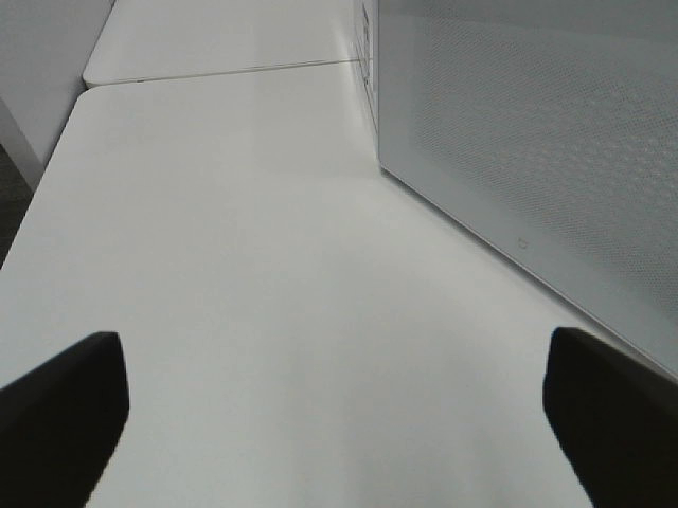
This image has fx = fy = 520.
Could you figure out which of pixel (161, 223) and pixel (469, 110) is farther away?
Pixel (161, 223) sits farther back.
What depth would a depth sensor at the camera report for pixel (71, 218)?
I'd estimate 0.52 meters.
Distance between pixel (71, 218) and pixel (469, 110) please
~0.39 meters
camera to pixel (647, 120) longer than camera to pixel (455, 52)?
no
